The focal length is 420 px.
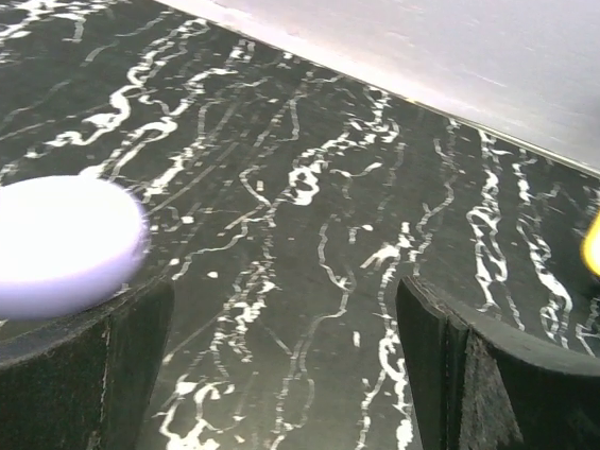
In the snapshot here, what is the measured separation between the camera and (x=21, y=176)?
29.3 cm

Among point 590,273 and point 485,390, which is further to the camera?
point 590,273

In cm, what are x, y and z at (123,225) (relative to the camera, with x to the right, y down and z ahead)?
(-4.7, 0.0, 11.2)

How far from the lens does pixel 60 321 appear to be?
10.6cm

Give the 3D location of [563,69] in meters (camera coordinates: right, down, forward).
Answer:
(0.263, -0.155, 0.411)

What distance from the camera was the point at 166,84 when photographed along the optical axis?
387mm

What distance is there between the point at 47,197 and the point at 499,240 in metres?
0.334

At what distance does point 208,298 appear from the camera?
10.39 inches

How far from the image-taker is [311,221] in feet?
1.051

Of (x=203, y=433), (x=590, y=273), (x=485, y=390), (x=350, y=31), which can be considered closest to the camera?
(x=485, y=390)

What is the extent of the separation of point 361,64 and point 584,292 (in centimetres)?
31.6

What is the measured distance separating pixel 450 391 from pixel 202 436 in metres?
0.163

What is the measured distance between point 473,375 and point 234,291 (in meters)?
0.203

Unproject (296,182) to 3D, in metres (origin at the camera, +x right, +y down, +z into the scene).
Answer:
(-0.002, -0.035, 0.343)

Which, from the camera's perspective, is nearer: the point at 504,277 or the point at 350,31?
the point at 504,277

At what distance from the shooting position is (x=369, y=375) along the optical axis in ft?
0.829

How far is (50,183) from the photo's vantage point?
4.69 inches

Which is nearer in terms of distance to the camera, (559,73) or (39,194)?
(39,194)

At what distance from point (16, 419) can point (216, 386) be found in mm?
177

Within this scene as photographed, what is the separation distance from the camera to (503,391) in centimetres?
7.1

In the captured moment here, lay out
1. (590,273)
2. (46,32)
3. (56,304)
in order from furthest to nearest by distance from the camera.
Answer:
1. (46,32)
2. (590,273)
3. (56,304)

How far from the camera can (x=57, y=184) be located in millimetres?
119

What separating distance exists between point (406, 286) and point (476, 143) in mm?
345
